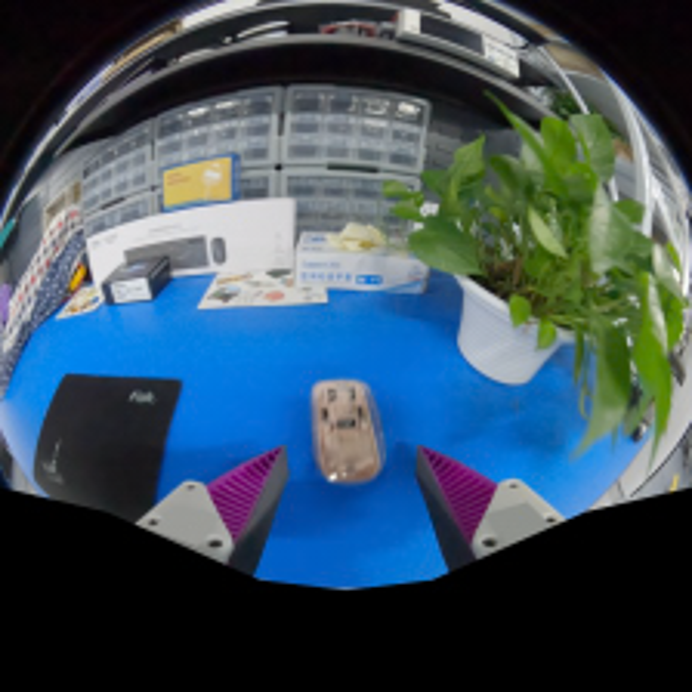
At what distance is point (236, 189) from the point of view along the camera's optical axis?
1.345 feet

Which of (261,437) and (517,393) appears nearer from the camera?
(261,437)

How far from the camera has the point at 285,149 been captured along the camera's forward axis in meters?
0.40

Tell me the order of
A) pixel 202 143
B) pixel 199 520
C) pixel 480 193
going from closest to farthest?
1. pixel 199 520
2. pixel 480 193
3. pixel 202 143

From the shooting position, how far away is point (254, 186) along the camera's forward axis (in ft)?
1.45

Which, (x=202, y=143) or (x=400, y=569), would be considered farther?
(x=202, y=143)

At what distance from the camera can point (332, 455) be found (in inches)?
7.94

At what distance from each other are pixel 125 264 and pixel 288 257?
0.39m

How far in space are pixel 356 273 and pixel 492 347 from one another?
249mm

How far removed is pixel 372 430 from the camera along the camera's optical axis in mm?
223

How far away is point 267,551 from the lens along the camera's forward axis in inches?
5.79

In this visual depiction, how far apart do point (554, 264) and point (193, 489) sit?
0.30 metres

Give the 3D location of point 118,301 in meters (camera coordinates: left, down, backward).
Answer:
(0.453, -0.087, -0.384)

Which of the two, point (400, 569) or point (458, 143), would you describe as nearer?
point (400, 569)

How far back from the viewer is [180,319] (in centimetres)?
36.0

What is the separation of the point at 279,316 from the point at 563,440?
42.1cm

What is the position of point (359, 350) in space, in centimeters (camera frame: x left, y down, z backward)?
(-1.6, 0.7, -33.5)

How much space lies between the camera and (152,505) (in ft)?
0.49

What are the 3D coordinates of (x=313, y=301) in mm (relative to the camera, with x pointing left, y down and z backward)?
(51, -68, -415)

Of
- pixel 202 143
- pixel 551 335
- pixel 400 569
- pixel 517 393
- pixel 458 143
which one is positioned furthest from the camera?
pixel 458 143

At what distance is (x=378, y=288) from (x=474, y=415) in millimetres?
272

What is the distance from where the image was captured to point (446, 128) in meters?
0.50

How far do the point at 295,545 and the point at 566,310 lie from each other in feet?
1.05
